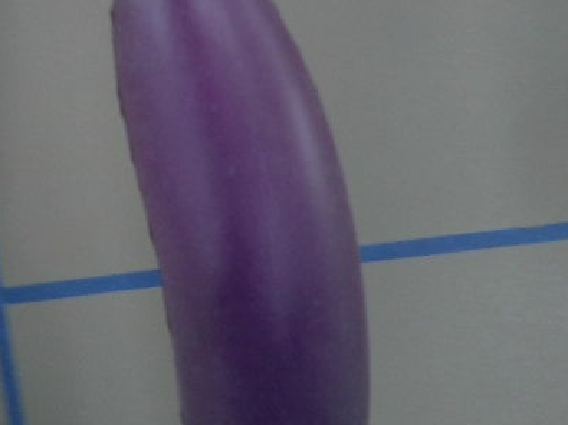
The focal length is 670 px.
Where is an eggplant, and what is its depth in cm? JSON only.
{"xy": [233, 154], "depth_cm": 11.5}
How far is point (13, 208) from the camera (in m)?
0.395
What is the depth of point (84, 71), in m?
0.390
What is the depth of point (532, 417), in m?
0.394
